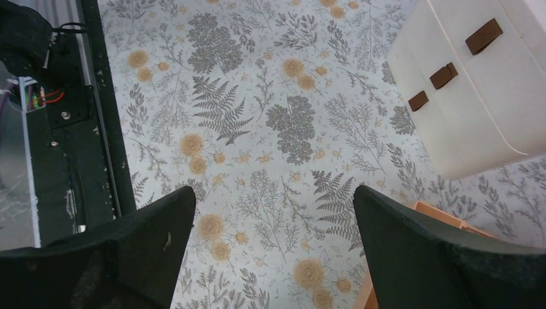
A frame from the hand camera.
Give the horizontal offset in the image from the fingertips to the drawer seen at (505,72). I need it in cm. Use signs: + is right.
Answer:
25.2
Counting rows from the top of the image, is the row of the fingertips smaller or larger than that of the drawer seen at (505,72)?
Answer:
larger
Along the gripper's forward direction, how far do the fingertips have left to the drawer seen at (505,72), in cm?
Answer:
18.4
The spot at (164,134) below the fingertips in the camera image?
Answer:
no
